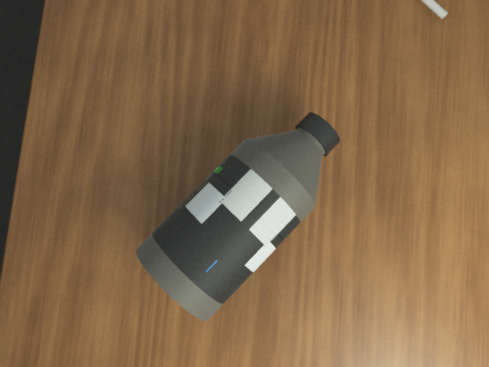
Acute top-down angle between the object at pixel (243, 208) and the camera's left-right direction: 46°
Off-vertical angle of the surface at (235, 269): 46°
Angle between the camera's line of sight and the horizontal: 83°
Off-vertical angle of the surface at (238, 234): 75°
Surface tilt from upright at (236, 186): 69°
